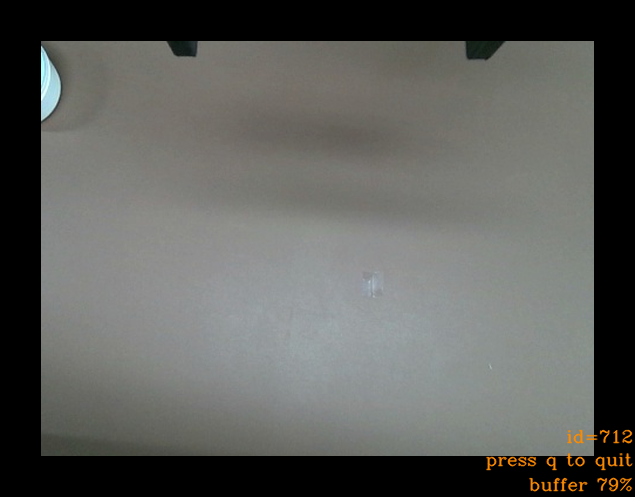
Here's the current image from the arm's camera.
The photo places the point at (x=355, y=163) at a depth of 55.0 cm.
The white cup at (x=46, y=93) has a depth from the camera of 53.5 cm.
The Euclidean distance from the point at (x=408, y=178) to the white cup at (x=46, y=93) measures 45.8 cm.
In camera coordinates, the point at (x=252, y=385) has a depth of 52.8 cm.
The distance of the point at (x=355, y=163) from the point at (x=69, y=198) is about 35.8 cm.
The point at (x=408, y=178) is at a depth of 54.8 cm.
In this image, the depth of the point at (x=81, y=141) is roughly 55.7 cm.
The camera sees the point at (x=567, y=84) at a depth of 55.8 cm.
